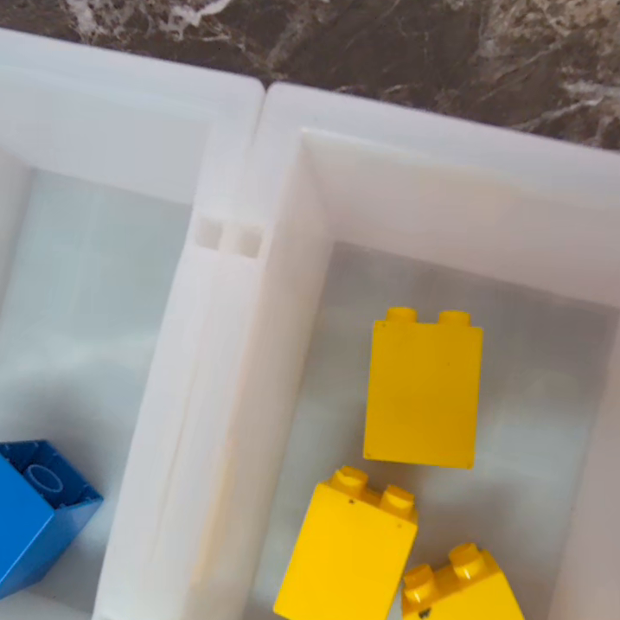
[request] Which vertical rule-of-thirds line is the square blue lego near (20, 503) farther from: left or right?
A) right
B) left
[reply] A)
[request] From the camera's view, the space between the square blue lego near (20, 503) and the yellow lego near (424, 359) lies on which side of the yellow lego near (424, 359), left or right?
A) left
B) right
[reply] A)
